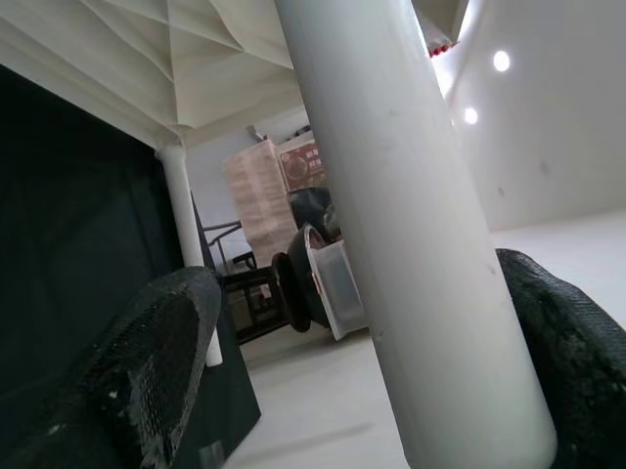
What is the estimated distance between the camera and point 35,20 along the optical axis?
13.94 inches

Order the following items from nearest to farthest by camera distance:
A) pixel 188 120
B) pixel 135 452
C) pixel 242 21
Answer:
1. pixel 135 452
2. pixel 242 21
3. pixel 188 120

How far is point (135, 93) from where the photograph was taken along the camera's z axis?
19.03 inches

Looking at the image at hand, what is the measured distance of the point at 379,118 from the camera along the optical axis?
0.068 meters

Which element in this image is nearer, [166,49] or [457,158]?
[457,158]

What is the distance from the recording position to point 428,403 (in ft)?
0.220

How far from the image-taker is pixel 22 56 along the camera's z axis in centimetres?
38.4

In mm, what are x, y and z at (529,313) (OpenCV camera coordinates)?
(37, 14, 68)

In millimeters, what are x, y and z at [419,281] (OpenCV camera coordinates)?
(18, 9, 67)

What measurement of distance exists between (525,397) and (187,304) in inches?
2.52

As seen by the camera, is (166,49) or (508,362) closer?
(508,362)

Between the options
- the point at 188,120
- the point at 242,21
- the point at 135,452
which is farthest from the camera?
the point at 188,120

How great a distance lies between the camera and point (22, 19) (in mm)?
349

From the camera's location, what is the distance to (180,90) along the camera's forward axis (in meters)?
0.500

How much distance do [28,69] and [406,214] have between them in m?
0.477

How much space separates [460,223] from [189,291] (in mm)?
55

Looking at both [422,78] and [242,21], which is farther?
[242,21]

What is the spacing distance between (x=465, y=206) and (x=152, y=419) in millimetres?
64

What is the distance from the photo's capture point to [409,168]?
0.068m

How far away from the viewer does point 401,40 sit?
0.231 feet

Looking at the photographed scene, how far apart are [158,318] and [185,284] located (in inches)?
0.48

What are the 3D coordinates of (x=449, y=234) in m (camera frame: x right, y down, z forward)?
(0.023, 0.001, 0.068)
